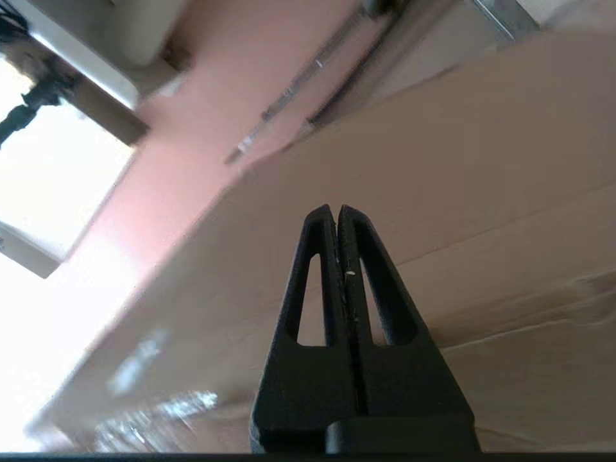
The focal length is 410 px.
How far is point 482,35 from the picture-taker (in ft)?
3.692

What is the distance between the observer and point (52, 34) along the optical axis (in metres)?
0.725

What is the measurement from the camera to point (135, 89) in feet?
2.608

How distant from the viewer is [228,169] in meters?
1.547
